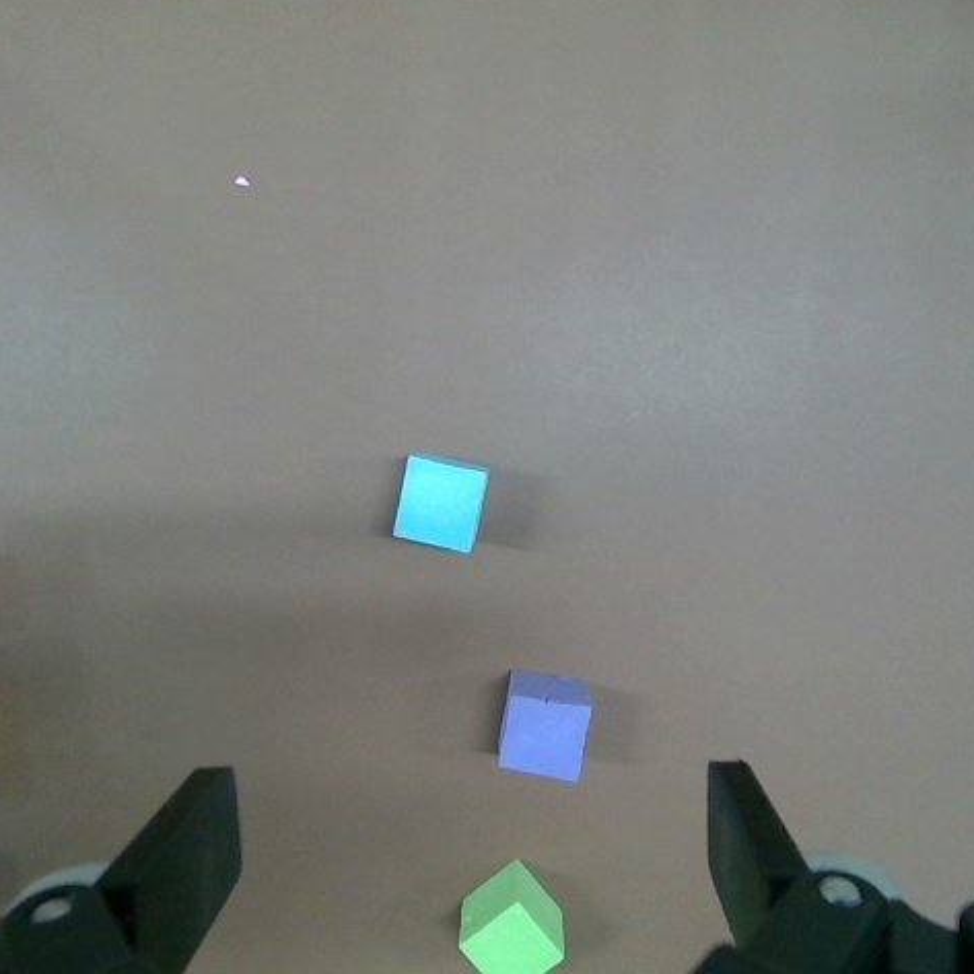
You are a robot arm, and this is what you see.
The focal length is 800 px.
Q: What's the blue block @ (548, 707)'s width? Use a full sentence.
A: The blue block @ (548, 707) is roughly 63 millimeters across.
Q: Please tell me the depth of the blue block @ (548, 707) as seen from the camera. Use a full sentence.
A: In this image, the depth of the blue block @ (548, 707) is roughly 594 millimeters.
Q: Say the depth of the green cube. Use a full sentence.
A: The depth of the green cube is 610 millimeters.
